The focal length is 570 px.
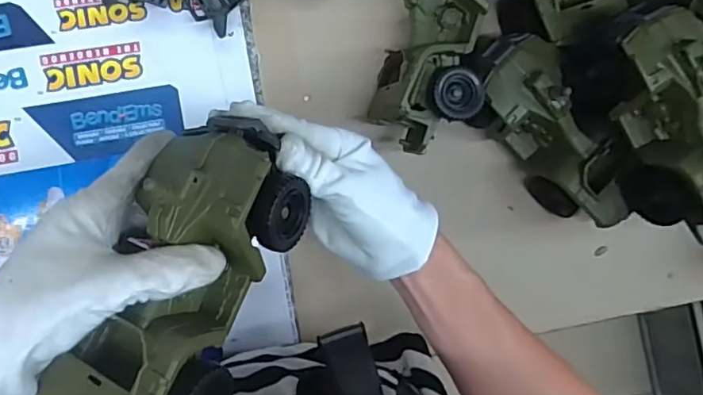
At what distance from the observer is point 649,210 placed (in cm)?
51.9

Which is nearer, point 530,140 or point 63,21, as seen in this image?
point 63,21

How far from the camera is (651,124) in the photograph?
508mm

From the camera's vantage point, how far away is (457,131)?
1.873ft

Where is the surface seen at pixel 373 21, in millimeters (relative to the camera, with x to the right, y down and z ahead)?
(18, -164, 529)

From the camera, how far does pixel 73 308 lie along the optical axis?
25.9cm

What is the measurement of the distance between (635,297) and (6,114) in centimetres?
61.0

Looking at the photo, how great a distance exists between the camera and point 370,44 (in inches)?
20.84

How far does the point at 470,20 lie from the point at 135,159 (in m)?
0.31

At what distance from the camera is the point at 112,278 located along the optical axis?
0.27m

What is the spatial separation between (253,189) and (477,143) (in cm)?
32.6

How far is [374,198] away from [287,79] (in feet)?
0.69

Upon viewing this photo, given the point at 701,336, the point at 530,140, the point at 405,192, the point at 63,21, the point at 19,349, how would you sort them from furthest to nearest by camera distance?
the point at 701,336, the point at 530,140, the point at 63,21, the point at 405,192, the point at 19,349

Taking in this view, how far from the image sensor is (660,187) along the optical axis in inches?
19.93

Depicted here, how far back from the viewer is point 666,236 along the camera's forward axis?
605mm

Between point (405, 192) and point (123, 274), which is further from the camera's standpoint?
point (405, 192)

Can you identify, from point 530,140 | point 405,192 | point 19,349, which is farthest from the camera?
point 530,140

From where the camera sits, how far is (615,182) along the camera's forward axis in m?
0.53

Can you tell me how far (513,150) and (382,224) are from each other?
253 millimetres

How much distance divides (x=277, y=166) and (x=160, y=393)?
139 millimetres

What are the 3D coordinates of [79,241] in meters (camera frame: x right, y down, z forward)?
(-0.139, 0.023, 0.276)

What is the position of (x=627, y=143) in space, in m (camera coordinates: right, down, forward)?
(0.217, -0.046, 0.511)

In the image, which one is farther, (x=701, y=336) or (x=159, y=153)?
(x=701, y=336)
